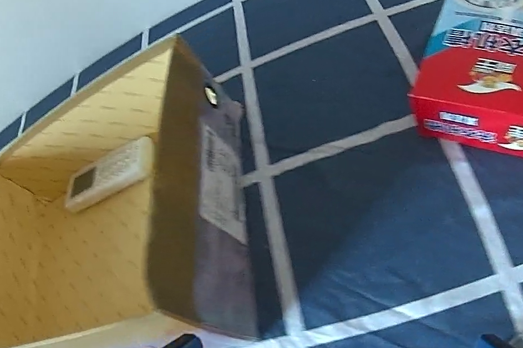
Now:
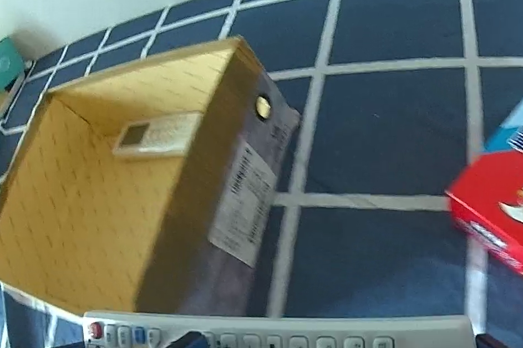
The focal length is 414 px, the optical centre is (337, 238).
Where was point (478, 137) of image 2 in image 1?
[411, 64]
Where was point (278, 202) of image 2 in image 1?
[249, 181]
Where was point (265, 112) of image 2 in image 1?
[214, 100]
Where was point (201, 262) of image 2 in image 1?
[199, 238]
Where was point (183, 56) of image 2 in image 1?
[121, 74]
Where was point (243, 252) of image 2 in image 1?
[234, 229]
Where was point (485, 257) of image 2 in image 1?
[461, 149]
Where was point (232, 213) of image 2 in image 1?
[214, 190]
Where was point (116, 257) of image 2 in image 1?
[99, 302]
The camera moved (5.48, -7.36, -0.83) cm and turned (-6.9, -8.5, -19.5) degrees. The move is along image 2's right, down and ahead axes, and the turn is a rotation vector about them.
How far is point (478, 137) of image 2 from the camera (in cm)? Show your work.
Same point in image 1: (411, 64)
Lens distortion: too large to triangulate
Depth by eye: about 31.8 cm
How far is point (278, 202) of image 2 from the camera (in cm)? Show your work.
Same point in image 1: (249, 181)
Lens distortion: small
Without the rotation = (249, 181) rotated by (6.9, 8.5, 19.5) degrees = (342, 115)
Parallax in y = 115 - 202 = -87 px
Pixels from centre = 115 - 238 = -123 px
Depth = (focal length * move down - pixels from centre * move ahead) / parallax = (414 * (-7.36) - (-123) * (-0.83)) / (-87) = (-3047.04 - 102.09) / (-87) = -3149.13 / (-87) = 36.2 cm
